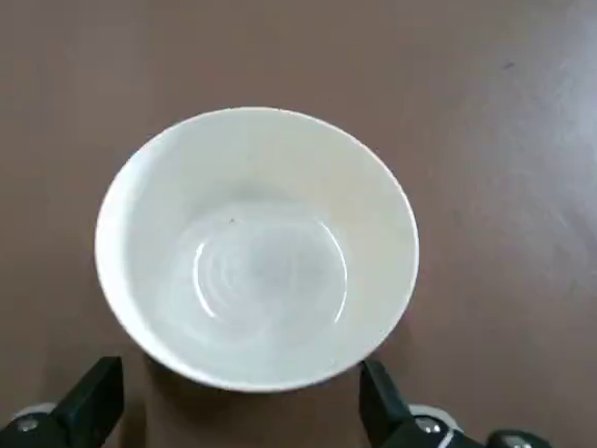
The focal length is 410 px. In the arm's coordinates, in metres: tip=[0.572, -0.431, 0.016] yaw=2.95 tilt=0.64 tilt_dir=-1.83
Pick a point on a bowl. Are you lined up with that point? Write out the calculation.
Bowl: pixel (255, 248)
Going straight down, the gripper lands at: (244, 365)
Offset right in the picture: about 0.003 m
Offset up in the picture: about 0.057 m
Picture right, in the arm's axes = (cos(yaw), sin(yaw)) = (cos(2.95), sin(2.95)) = (-0.982, 0.190)
Picture up, in the arm's axes = (-sin(yaw), cos(yaw)) = (-0.190, -0.982)
Move = offset right * picture right + offset up * picture up = 0.003 * (-0.982, 0.190) + 0.057 * (-0.190, -0.982) = (-0.014, -0.055) m
Target = tip + move = (0.572, -0.431) + (-0.014, -0.055) = (0.558, -0.486) m
Distance to move = sqrt((-0.014)^2 + (-0.055)^2) = 0.057 m
Lined up (within 0.02 m)? 0.057 >= 0.02, so no
